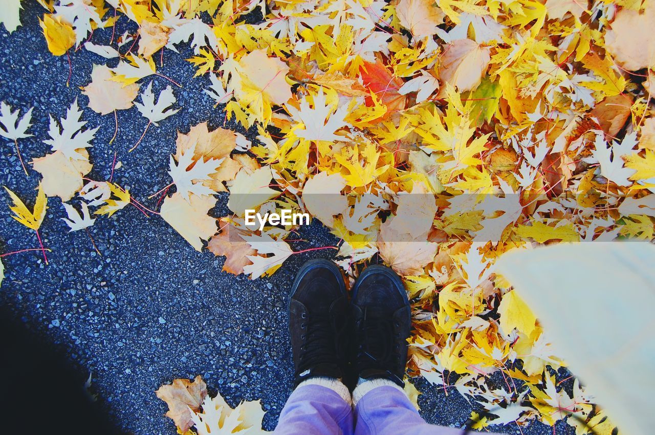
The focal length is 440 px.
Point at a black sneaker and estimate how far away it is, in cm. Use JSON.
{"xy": [319, 321], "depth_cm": 77.4}
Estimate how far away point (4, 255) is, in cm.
73.7
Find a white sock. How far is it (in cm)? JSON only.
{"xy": [330, 385], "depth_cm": 72.9}
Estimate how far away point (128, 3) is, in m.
0.692
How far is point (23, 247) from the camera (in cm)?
73.8
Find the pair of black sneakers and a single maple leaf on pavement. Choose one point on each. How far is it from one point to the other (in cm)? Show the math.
Pair of black sneakers: at (349, 324), depth ≈ 79.3 cm
Single maple leaf on pavement: at (155, 108), depth ≈ 73.4 cm
Offset in the image plane ≈ 49.3 cm
Depth offset = 79.3 - 73.4 = 5.9 cm
Total distance = √(offset in the image plane² + depth offset²) = √(49.3² + 5.9²) = 49.7 cm
